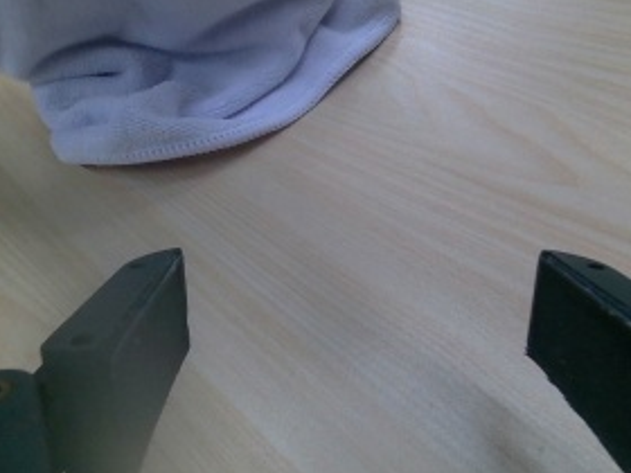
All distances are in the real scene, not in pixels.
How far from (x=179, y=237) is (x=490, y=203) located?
0.12 meters

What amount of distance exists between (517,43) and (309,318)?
15.7cm

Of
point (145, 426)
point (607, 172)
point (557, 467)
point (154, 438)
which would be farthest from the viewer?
point (607, 172)

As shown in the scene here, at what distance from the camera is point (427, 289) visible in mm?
156

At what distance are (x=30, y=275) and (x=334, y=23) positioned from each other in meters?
0.18

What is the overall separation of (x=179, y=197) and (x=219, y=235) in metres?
0.03

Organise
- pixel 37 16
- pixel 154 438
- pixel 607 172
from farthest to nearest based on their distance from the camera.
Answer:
1. pixel 37 16
2. pixel 607 172
3. pixel 154 438

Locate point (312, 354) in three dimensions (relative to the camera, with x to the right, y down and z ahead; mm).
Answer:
(-1, 36, 150)

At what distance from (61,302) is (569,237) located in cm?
17.8

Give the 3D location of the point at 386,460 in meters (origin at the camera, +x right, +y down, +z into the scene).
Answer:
(0.019, 0.059, 0.128)

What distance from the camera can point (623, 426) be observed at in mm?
73

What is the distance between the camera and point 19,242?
202 mm

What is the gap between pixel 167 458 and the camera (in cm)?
13.9

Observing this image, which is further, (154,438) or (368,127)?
(368,127)

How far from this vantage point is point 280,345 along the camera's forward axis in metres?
0.15

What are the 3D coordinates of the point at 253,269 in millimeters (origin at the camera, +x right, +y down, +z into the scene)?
(-22, 12, 173)

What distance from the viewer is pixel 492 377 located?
13.6cm

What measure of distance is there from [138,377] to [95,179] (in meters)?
0.17

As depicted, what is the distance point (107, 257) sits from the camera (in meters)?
0.19

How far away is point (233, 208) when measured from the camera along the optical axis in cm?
19.1

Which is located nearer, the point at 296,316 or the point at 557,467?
the point at 557,467

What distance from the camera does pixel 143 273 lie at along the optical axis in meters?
0.09

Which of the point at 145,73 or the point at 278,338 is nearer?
the point at 278,338
